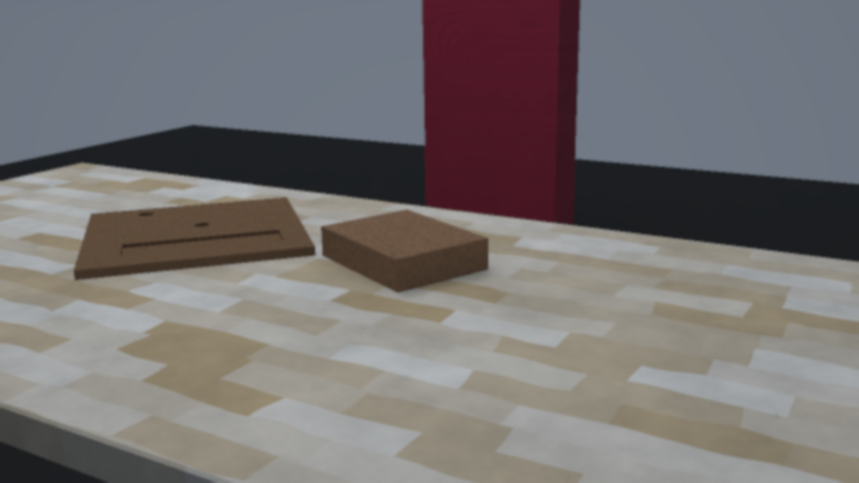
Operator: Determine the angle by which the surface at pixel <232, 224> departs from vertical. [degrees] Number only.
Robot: 90
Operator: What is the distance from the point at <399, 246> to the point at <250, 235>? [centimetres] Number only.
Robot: 19.8
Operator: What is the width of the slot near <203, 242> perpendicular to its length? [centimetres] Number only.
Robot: 3.9
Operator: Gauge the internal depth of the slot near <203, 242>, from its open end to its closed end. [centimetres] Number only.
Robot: 0.4
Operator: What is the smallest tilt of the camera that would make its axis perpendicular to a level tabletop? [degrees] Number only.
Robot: 73
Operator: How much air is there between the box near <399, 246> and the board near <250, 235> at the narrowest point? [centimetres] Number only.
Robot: 0.7
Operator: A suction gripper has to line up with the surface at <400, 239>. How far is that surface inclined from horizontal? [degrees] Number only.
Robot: 0
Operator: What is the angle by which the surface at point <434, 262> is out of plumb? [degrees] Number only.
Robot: 0
